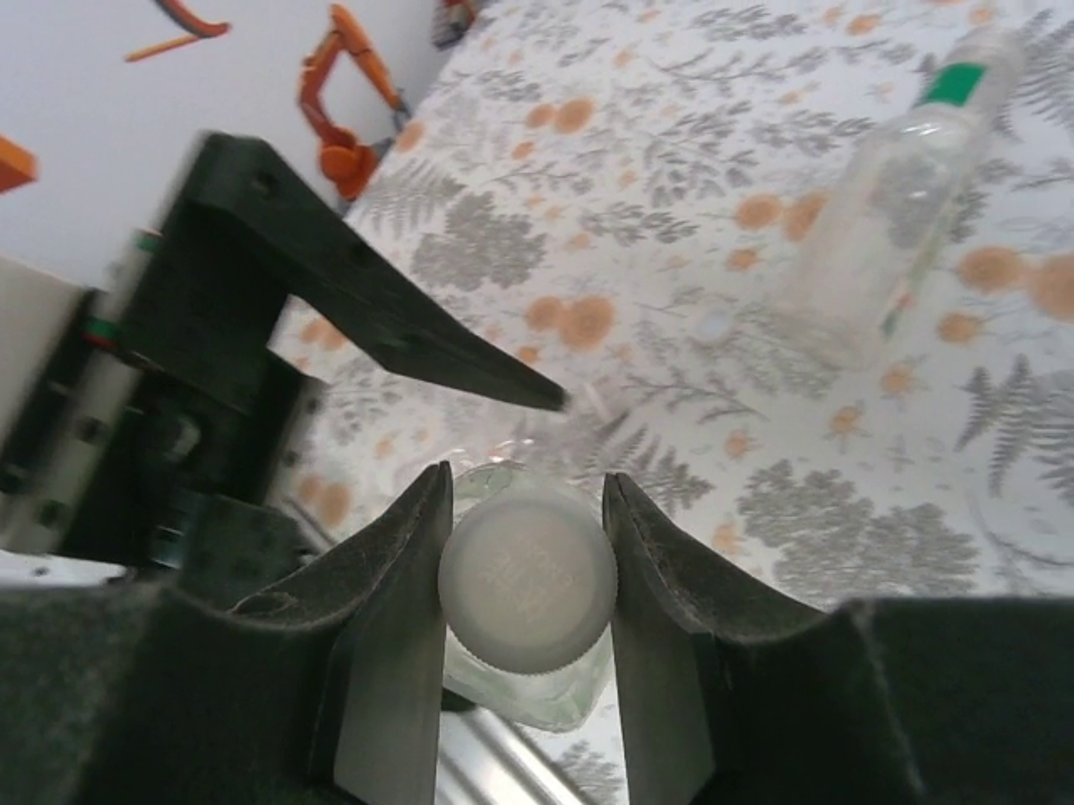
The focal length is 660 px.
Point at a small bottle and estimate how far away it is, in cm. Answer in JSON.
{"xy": [875, 242], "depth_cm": 35.1}
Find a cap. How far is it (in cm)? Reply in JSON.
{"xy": [527, 566], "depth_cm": 11.5}
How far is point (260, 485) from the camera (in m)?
0.212
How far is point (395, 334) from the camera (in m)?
0.203
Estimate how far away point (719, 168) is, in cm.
48.8
